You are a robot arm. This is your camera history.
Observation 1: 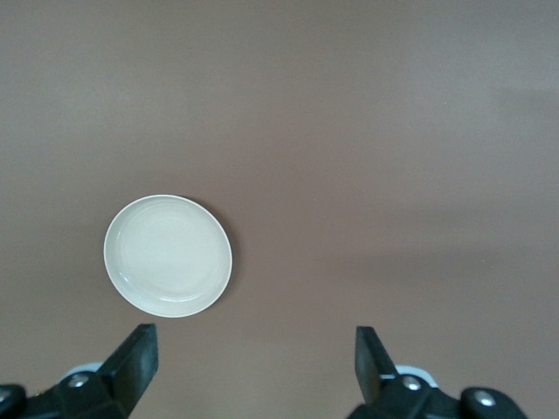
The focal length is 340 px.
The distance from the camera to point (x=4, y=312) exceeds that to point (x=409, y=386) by 18.3 inches.
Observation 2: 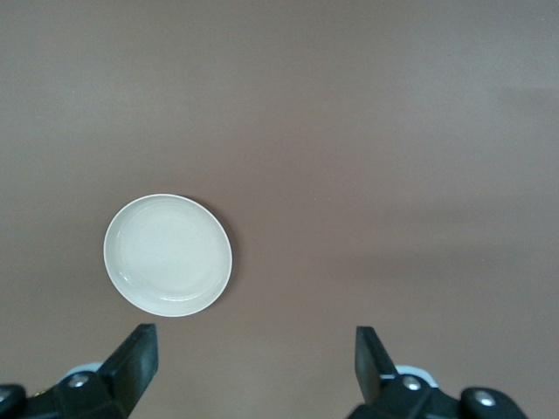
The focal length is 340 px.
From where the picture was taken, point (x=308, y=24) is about 18.4 inches away.
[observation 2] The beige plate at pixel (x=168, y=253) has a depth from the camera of 21.1 inches.
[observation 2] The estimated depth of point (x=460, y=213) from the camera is 20.4 inches.
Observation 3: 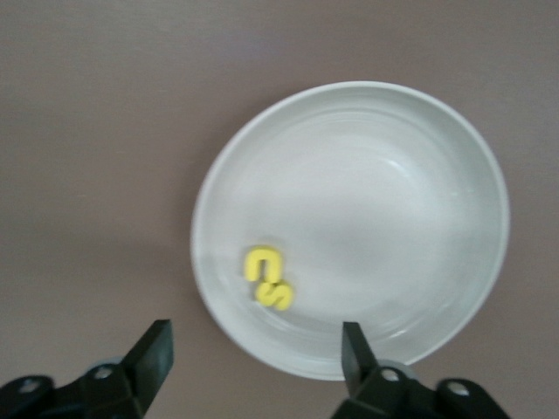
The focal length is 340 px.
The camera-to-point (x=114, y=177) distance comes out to 8.5 inches.
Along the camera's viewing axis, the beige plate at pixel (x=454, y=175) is 8.6 inches out.
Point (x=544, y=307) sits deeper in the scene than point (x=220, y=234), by 1.7 inches.
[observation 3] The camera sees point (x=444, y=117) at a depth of 7.7 inches.
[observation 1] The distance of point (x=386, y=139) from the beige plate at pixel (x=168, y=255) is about 15.0 inches.
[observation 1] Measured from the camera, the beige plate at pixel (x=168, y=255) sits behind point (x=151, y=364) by 15.5 inches.
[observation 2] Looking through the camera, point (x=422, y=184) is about 20.1 inches away.
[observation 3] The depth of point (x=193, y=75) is 8.0 inches.
